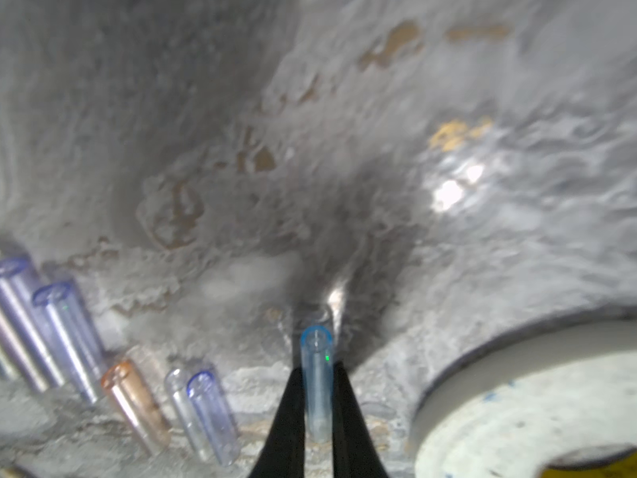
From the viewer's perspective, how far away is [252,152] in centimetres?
6.1

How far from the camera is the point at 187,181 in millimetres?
66

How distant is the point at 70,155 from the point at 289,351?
0.256 ft

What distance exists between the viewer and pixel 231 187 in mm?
65

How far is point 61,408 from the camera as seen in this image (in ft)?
0.415

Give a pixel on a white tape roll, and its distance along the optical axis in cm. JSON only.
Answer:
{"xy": [575, 393], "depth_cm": 7.2}

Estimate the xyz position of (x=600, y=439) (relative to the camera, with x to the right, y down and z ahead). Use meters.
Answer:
(0.086, 0.057, 0.080)

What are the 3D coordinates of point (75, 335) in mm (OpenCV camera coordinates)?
(-82, 30, 93)

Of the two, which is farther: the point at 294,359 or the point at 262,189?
the point at 294,359

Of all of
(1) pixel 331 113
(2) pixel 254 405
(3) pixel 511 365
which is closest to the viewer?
(1) pixel 331 113

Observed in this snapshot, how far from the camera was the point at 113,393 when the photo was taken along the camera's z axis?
104mm

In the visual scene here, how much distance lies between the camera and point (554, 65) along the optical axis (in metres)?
0.047

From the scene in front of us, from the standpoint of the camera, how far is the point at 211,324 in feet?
0.291

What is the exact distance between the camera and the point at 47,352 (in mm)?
97

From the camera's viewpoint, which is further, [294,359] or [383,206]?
[294,359]

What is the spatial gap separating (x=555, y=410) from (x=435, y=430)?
3.5 centimetres

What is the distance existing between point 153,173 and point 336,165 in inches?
1.75

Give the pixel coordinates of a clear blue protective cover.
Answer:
[316, 351]

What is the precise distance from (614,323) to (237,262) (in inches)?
4.05
